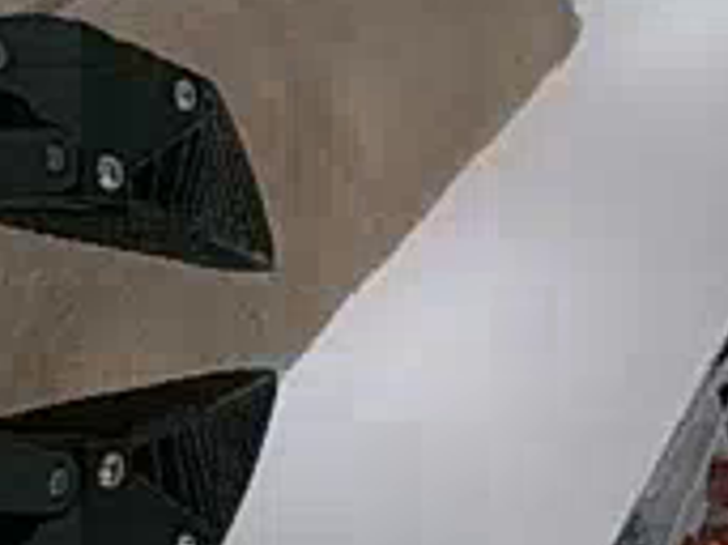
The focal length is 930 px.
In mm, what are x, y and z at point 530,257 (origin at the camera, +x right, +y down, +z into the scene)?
(102, -10, 561)

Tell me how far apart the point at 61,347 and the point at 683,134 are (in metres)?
0.507

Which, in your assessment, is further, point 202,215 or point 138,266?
point 138,266

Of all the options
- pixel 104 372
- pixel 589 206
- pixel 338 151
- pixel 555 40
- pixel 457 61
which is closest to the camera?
pixel 104 372

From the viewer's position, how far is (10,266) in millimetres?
331

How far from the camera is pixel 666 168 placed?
2.216ft

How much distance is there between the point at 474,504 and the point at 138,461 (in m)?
0.401

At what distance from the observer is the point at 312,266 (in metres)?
0.414

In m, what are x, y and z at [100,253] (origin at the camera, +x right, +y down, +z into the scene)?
(-0.088, -0.006, 0.352)

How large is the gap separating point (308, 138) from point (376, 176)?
0.040 metres

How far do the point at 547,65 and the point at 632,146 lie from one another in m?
0.140

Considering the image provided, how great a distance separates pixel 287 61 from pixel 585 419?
34.0cm

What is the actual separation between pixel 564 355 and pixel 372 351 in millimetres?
175

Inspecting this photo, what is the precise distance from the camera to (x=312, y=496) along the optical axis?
17.74 inches

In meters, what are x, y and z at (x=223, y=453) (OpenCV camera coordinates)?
(-0.026, 0.035, 0.189)

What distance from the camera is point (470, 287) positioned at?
1.717 ft

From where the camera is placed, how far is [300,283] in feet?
1.344

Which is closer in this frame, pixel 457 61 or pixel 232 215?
pixel 232 215

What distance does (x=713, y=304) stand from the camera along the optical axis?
75.4 cm

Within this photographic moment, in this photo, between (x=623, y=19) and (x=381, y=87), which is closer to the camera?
(x=381, y=87)

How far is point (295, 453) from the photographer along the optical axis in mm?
442

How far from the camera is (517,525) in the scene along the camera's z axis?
1.878ft

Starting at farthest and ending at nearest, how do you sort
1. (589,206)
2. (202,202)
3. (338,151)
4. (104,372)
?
(589,206) > (338,151) > (104,372) > (202,202)
